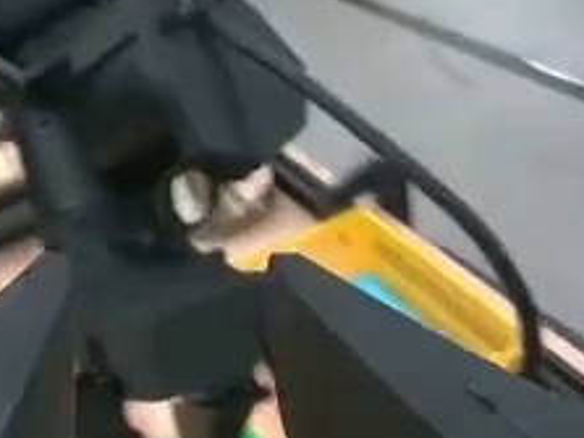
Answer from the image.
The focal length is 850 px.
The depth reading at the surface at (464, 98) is 8.0 feet.
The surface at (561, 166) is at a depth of 7.1 feet.
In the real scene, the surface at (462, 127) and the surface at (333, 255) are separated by 5.9 feet, point to point.
